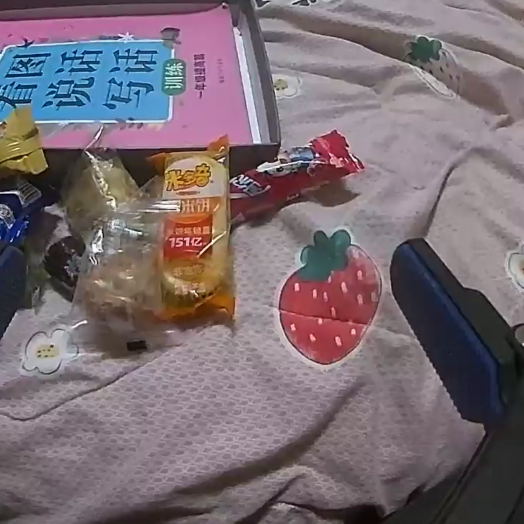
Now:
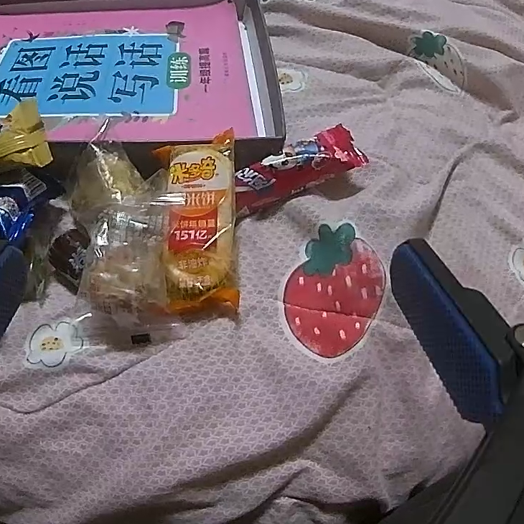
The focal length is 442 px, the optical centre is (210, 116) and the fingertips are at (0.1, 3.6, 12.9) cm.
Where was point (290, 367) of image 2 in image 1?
[285, 374]
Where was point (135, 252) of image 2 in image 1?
[130, 260]
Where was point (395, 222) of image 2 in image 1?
[390, 228]
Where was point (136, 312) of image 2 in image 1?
[131, 319]
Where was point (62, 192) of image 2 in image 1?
[57, 199]
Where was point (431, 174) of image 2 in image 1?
[426, 179]
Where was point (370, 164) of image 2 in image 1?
[365, 170]
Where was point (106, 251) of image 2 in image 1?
[101, 258]
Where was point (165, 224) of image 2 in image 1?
[160, 231]
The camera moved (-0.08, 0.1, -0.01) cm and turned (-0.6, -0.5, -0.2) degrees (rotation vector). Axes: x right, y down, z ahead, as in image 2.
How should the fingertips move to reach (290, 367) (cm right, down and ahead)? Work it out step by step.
In image 1: (285, 374)
Lens distortion: too large to triangulate
Depth ~ 17.7 cm
Right of the camera ~ 3.7 cm
Down from the camera ~ 11.5 cm
From the fingertips = (right, down, depth) - fingertips = (3.7, 11.5, 17.7) - (0.1, 3.6, 12.9) = (3.6, 7.9, 4.8) cm
Between the fingers? no
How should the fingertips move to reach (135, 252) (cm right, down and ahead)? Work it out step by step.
In image 1: (130, 260)
Lens distortion: small
Corrected for the turn = (130, 260) rotated by (0.6, 0.5, 0.2) degrees = (134, 254)
Disparity in y = 254 - 252 = 2 px, too small to triangulate
Depth ~ 19.9 cm
Right of the camera ~ -3.5 cm
Down from the camera ~ 6.4 cm
From the fingertips = (right, down, depth) - fingertips = (-3.5, 6.4, 19.9) - (0.1, 3.6, 12.9) = (-3.6, 2.8, 7.0) cm
Between the fingers? no
